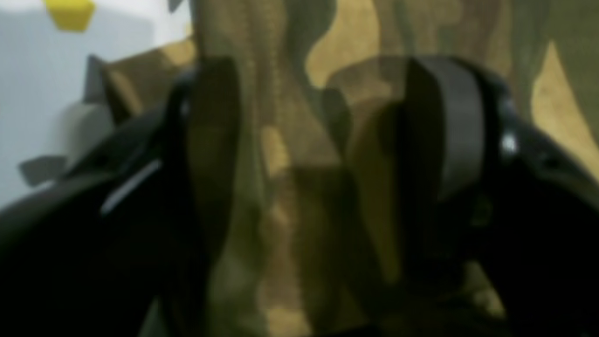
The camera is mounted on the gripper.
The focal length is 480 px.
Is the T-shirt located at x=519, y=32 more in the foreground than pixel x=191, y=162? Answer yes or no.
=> No.
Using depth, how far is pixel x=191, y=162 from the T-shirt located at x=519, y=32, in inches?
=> 3.8
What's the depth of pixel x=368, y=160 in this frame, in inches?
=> 4.5
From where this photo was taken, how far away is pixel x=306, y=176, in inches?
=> 4.5
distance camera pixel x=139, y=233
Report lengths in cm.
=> 8.5
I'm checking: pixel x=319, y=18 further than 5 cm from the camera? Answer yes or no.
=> Yes.
